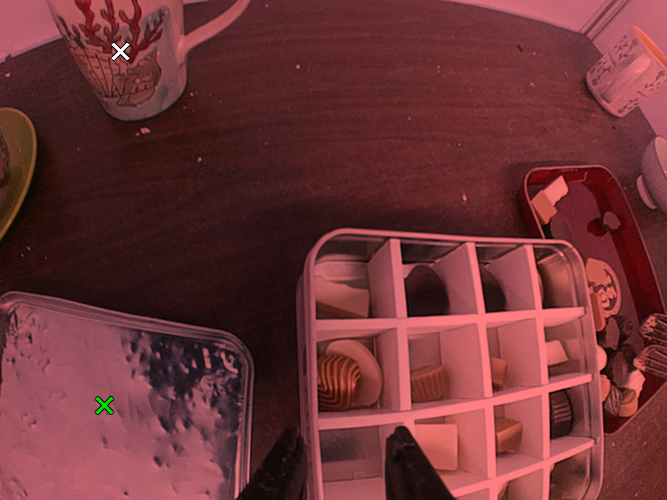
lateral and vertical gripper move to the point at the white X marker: Left by 137 mm and up by 137 mm
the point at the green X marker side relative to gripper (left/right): Left
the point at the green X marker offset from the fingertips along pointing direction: 48 mm
